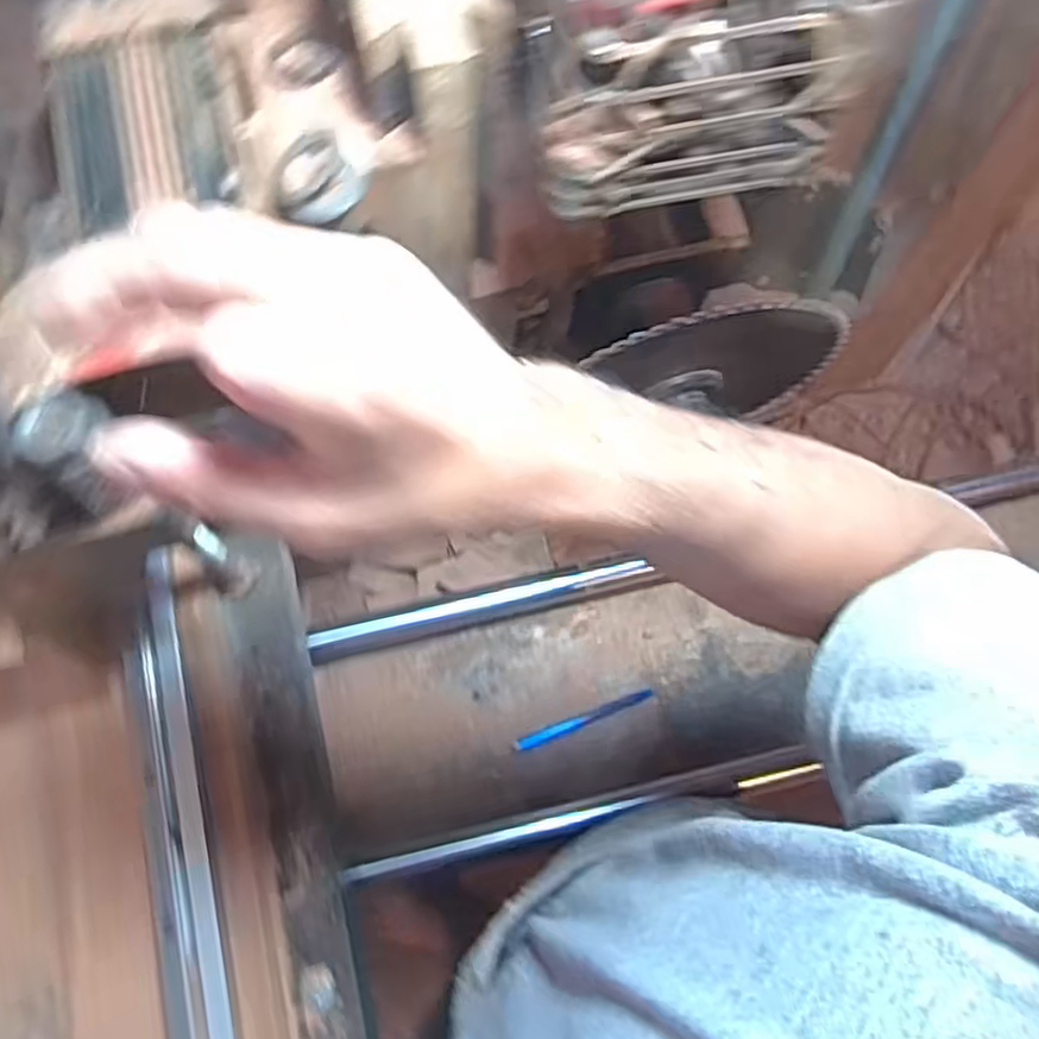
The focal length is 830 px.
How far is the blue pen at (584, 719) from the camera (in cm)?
77.7
